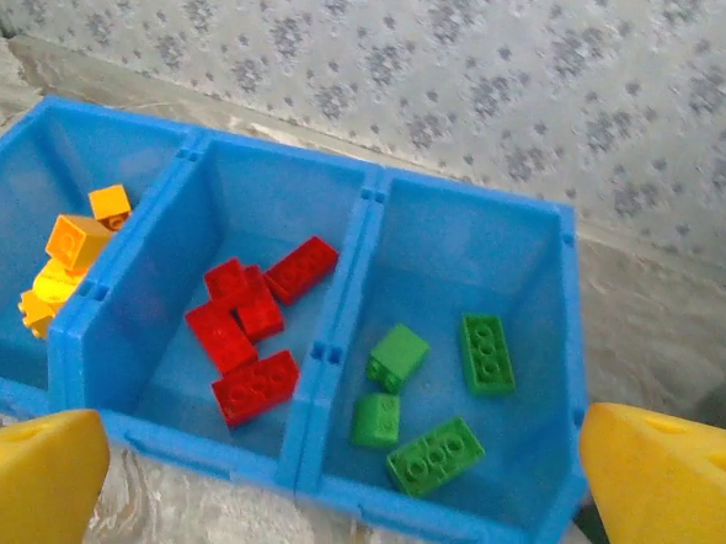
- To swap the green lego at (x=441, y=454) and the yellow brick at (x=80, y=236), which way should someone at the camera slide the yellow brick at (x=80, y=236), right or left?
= right
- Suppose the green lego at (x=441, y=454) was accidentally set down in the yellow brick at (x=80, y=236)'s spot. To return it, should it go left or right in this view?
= right
